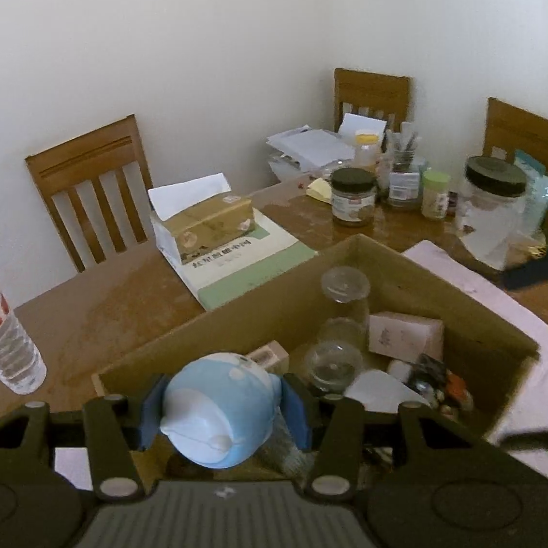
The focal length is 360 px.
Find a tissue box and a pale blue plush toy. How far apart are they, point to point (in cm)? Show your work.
Tissue box: at (219, 219), depth ≈ 50.7 cm
Pale blue plush toy: at (222, 403), depth ≈ 11.9 cm
Offset in the image plane ≈ 14.5 cm
Depth offset = 50.7 - 11.9 = 38.8 cm
Straight-line distance = √(offset in the image plane² + depth offset²) = √(14.5² + 38.8²) = 41.4 cm
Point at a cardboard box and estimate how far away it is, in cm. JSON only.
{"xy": [485, 350], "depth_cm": 25.1}
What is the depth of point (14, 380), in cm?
39.0
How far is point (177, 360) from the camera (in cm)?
30.6
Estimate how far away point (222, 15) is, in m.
1.002
